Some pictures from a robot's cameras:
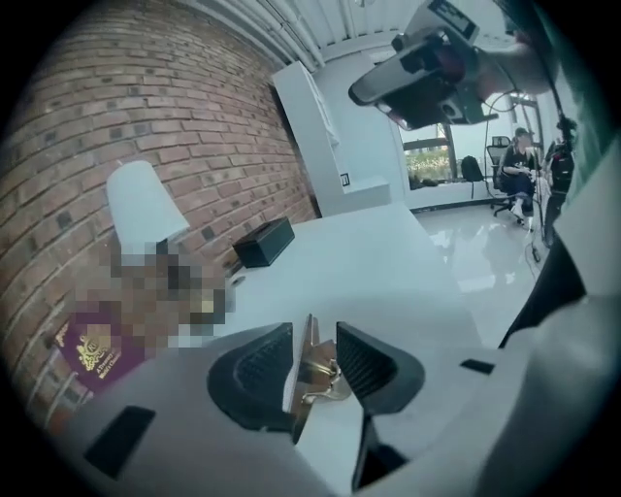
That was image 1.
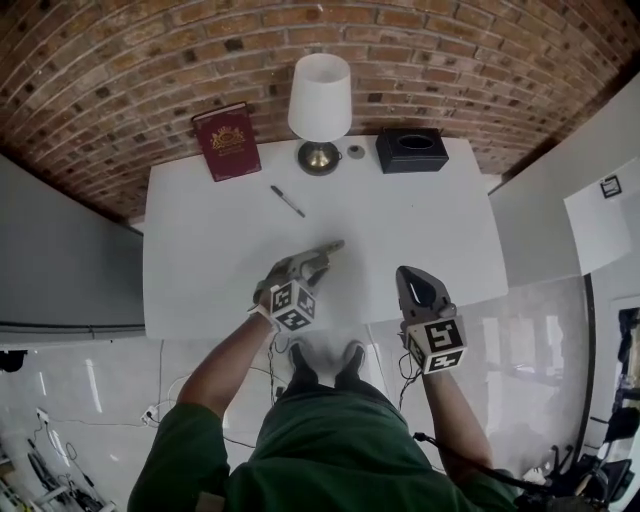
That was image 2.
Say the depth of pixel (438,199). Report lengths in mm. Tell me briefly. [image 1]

I'd say 1810 mm.

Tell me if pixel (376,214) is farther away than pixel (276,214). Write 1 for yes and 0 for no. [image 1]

0

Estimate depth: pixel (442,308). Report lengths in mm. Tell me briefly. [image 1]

The depth is 159 mm.

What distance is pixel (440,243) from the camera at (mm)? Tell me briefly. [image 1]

It's 1345 mm away.

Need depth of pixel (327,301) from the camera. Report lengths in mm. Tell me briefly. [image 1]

254 mm, roughly.

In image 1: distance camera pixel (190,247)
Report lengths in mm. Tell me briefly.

The camera is 375 mm from pixel (190,247).

